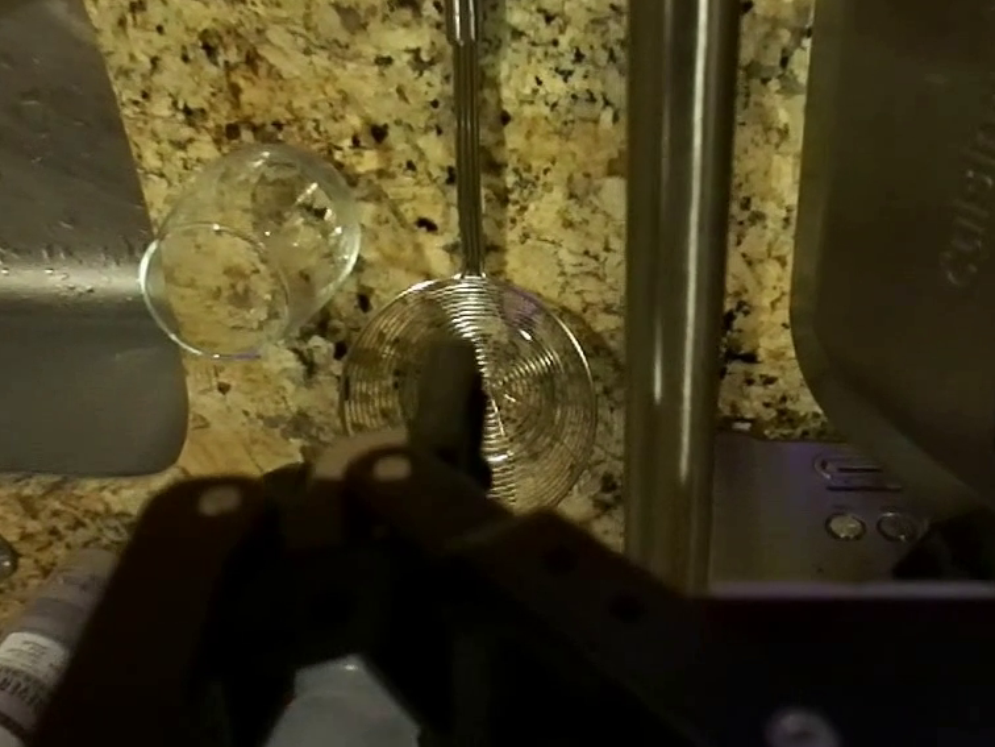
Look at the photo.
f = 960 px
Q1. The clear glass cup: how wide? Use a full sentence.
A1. From the image, the width of the clear glass cup is estimated at 8.9 centimetres.

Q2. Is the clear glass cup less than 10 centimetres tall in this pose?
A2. Yes.

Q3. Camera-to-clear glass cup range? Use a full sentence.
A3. The range from the camera to the clear glass cup is 50.8 centimetres.

